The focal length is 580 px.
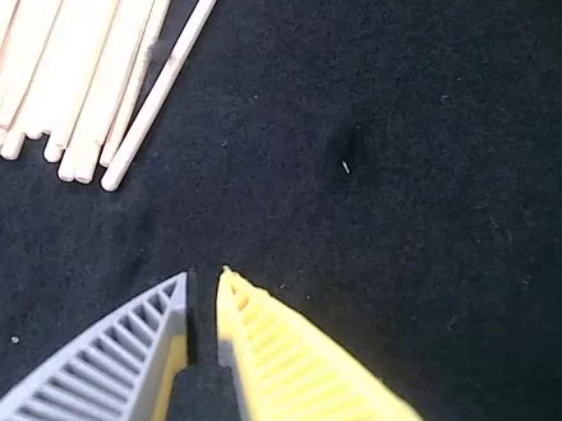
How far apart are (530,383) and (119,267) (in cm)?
11.8

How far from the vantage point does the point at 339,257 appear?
0.174m

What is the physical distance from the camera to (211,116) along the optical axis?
192 millimetres

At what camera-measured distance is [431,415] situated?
0.522 ft

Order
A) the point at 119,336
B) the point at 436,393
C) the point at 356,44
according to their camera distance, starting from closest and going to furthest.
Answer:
the point at 119,336 < the point at 436,393 < the point at 356,44

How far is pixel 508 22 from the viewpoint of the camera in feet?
0.653

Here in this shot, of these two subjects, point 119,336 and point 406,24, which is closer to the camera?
point 119,336

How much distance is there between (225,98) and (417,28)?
0.069 metres

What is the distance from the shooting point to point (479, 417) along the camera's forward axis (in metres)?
0.159

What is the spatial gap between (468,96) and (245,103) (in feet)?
0.232

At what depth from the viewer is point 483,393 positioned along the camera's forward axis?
161mm

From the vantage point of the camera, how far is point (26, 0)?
0.212 m

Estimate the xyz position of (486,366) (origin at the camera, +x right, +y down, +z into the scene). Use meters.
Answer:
(0.054, 0.041, 0.163)

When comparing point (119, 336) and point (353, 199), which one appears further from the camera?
point (353, 199)

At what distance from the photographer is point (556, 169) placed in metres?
0.181

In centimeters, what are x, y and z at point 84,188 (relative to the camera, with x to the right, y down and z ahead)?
(-6.4, -0.7, 18.5)

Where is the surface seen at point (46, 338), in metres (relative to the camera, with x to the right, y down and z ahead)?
(-0.070, 0.038, 0.170)

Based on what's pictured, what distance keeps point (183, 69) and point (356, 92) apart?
60 mm

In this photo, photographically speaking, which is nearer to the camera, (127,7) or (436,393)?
(436,393)

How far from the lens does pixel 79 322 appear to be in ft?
0.559

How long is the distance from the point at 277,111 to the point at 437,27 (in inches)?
2.41

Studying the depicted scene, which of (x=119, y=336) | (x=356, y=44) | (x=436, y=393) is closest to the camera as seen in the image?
(x=119, y=336)

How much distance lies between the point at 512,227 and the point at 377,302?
0.147 feet
